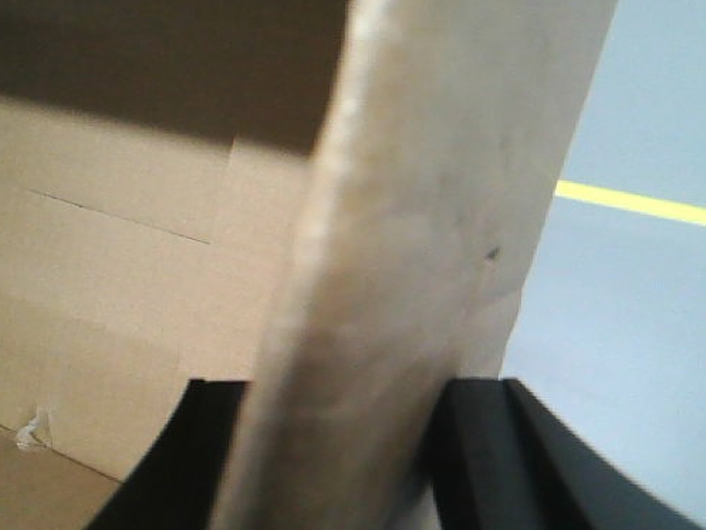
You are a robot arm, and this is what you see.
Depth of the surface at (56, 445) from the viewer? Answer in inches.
14.5 inches
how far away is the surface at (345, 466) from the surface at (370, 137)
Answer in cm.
3.5 centimeters
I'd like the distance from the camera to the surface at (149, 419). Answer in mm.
349 millimeters
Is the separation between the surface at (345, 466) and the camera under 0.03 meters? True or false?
false
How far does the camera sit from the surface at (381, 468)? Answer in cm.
8.6 centimeters
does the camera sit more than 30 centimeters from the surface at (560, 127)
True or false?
false
